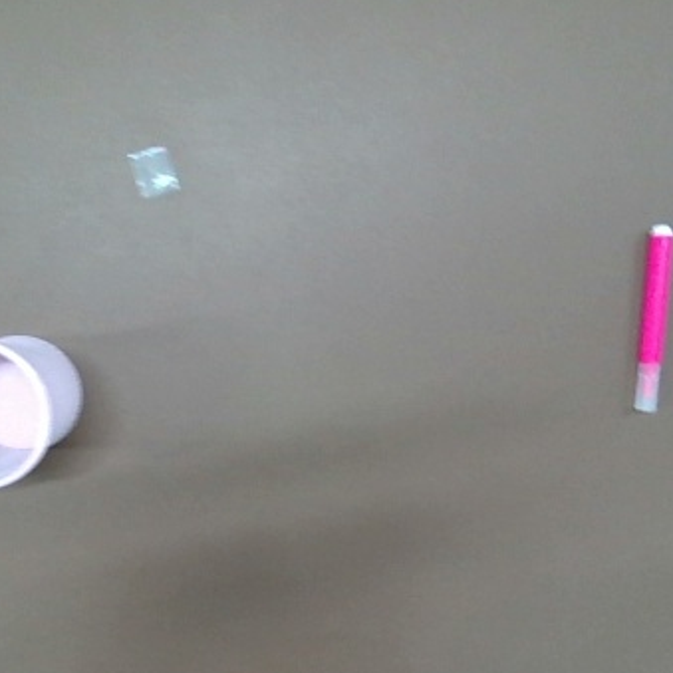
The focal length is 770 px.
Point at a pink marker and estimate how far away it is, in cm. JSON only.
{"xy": [658, 282], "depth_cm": 54.4}
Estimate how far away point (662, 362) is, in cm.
56.2
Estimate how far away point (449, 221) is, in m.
0.534
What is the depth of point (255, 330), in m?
0.540
